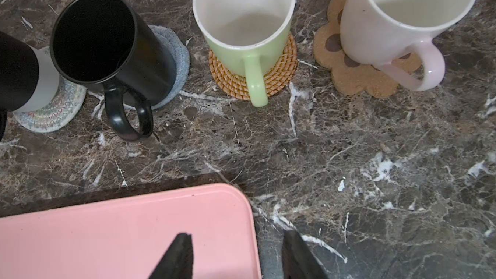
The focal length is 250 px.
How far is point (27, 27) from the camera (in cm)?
34.7
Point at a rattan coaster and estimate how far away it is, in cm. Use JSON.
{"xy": [278, 77], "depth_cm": 29.0}
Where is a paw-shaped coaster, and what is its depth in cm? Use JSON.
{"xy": [354, 77], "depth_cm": 27.8}
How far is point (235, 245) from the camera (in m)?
0.261
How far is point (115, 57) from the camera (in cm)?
29.5
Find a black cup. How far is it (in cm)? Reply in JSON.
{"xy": [109, 54], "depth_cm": 28.5}
